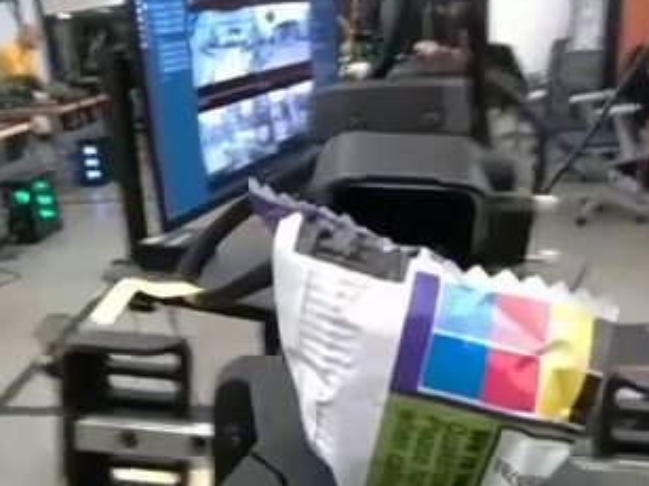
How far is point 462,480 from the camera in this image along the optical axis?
0.223 ft

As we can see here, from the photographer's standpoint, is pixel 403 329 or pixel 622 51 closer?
pixel 403 329

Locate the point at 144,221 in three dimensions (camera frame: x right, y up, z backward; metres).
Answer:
(-0.317, 0.036, -1.195)

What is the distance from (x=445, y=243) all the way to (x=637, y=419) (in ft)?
0.227

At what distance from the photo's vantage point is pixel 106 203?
504.0cm

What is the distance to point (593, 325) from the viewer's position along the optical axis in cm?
6.9

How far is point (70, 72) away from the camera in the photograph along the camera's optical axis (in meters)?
5.072

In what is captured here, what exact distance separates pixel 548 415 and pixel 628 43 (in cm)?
474.1

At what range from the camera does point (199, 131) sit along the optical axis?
3.694 ft

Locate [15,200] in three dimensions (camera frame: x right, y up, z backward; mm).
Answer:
(-1883, 255, -4109)

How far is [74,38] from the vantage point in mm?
5033

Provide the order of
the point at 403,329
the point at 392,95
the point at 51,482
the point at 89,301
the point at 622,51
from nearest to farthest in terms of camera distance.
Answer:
the point at 403,329 → the point at 392,95 → the point at 51,482 → the point at 89,301 → the point at 622,51

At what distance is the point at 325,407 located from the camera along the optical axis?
71mm

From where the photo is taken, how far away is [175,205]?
3.598ft

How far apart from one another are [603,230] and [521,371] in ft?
14.360

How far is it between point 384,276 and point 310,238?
0.037 feet

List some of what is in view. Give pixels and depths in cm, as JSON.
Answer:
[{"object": "wrapper", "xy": [437, 409], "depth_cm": 6.6}]

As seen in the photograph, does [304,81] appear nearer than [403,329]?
No
